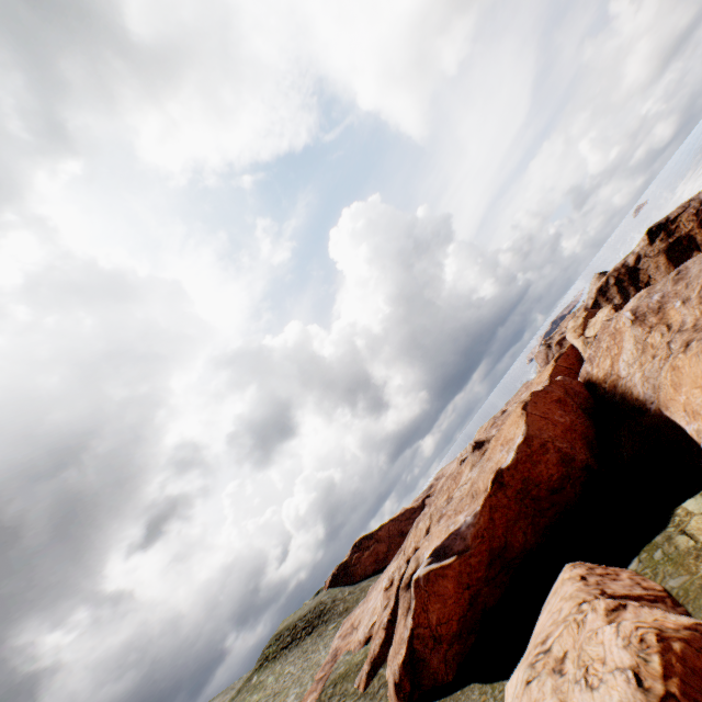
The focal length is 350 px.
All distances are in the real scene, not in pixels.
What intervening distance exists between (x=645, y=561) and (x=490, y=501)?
408 inches

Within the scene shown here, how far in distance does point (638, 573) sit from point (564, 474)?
41.5 feet

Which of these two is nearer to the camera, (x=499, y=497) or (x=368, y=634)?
(x=499, y=497)

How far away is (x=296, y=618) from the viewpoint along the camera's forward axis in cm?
6231

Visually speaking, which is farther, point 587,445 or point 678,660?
point 587,445

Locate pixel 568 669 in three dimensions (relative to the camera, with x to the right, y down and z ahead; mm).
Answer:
(8263, 12092, 13320)

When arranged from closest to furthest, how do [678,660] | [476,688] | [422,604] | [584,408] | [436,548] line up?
[678,660]
[476,688]
[422,604]
[436,548]
[584,408]

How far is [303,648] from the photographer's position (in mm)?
49906

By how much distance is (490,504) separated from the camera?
2886cm

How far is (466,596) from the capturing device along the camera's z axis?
25734mm

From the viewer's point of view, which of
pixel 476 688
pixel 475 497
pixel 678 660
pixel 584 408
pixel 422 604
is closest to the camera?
pixel 678 660

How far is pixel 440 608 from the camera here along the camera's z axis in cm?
2473

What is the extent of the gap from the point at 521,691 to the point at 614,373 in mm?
39488

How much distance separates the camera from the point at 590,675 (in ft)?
39.1

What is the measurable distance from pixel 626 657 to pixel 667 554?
11.9 metres

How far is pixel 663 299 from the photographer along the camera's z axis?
35406 mm

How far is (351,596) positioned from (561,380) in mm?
47078

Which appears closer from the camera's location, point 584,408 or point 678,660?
point 678,660

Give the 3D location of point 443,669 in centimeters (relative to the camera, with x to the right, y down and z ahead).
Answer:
(620, 2132, 2348)

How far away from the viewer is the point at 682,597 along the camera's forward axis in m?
16.4

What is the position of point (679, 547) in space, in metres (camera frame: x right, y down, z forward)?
(17.84, 10.69, 19.06)

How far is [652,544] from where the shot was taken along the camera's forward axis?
818 inches

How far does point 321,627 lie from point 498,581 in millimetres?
37972
